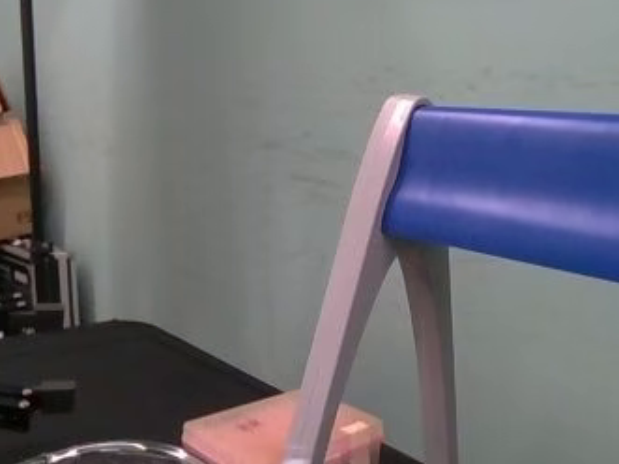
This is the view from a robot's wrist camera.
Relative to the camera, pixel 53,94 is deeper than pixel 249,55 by 66 centimeters.
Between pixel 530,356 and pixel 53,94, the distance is 142 centimeters.
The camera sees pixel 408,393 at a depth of 95 centimeters.
